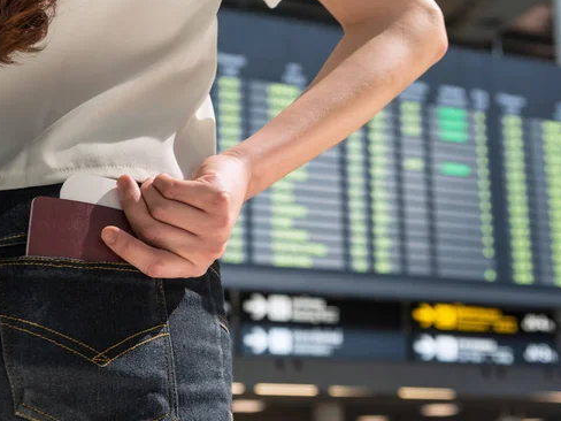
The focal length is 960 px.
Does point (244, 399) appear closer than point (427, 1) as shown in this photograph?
No

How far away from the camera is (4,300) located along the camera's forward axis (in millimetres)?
566

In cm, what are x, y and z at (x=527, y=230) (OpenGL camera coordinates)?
(130, -11, -506)

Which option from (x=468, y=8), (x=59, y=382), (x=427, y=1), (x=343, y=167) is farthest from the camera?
(x=468, y=8)

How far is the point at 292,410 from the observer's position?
8.33 m

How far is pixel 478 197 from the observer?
5.05 meters

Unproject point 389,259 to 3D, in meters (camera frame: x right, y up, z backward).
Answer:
(0.54, -0.24, -4.77)

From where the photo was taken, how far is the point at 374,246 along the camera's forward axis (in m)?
4.76

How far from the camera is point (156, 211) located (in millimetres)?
569

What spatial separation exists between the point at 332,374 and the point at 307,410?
246 centimetres

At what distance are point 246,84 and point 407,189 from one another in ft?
3.29

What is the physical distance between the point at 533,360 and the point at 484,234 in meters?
1.03

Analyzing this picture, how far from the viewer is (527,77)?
5293 mm

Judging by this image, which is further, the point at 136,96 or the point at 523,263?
the point at 523,263

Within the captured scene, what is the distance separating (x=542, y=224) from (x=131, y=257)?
15.6 feet

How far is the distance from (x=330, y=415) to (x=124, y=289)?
7.22 meters

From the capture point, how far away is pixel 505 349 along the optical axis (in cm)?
553

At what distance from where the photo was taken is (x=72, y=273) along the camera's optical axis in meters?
0.57

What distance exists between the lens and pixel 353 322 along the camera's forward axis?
17.3 feet

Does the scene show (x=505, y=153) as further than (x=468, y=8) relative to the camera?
No

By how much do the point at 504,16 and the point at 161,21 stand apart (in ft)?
21.0

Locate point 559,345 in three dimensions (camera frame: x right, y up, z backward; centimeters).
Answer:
(167, -81, -574)

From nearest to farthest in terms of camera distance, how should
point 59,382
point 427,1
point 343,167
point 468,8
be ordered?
point 59,382 < point 427,1 < point 343,167 < point 468,8
